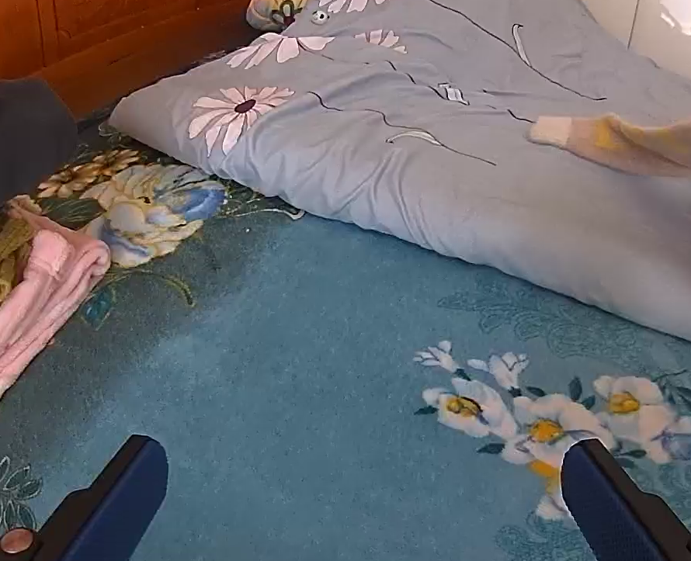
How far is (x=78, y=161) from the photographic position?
1.969 ft

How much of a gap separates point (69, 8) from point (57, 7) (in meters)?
0.024

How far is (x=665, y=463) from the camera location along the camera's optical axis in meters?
0.277

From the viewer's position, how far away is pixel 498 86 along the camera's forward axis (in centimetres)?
72.5

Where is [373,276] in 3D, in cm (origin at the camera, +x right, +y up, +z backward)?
(2.5, 0.3, -43.0)

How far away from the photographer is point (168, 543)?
24.6 centimetres

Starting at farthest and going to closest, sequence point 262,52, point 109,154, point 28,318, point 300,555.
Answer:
point 262,52 → point 109,154 → point 28,318 → point 300,555

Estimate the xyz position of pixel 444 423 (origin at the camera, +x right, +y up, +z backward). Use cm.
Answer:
(6.9, -10.0, -32.0)

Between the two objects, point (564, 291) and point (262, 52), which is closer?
point (564, 291)

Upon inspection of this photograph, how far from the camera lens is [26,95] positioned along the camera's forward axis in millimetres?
288

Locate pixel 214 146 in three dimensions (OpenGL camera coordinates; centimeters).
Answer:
(-14.8, 15.2, -51.3)

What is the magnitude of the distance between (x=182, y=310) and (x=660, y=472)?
0.408 meters

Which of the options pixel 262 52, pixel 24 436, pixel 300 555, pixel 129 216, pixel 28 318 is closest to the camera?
pixel 300 555

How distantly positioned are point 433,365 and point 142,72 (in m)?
0.804

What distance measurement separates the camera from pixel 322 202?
1.557ft

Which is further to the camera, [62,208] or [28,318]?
[62,208]

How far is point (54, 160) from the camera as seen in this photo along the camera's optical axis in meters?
0.307

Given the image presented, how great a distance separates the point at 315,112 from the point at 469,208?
0.227 metres

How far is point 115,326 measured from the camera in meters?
0.385

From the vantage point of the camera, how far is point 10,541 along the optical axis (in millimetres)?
61

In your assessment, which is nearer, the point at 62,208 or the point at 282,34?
the point at 62,208

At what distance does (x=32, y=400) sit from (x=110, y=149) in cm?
42.7

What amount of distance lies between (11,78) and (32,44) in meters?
0.066
